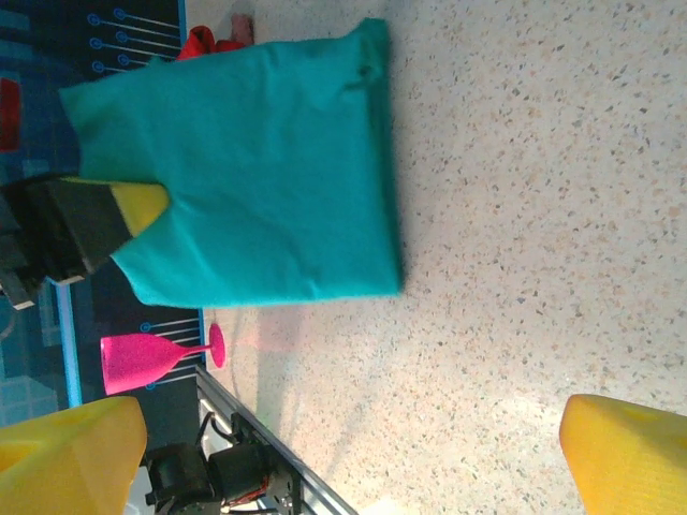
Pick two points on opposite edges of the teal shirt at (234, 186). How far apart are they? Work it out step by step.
Real size ≈ 17.1 cm
Edge pixels: (224, 52), (244, 305)
Apparent size = √((244 − 224)² + (305 − 52)²) = 254 px
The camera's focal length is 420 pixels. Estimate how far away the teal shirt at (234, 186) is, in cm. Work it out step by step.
Depth = focal length × real size / apparent size = 420 × 17.1 / 254 = 28.3 cm
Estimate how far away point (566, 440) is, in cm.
9.3
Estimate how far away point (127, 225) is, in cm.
26.8
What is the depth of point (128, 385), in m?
0.601
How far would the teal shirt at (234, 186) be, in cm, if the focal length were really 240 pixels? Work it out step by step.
Depth = focal length × real size / apparent size = 240 × 17.1 / 254 = 16.2 cm
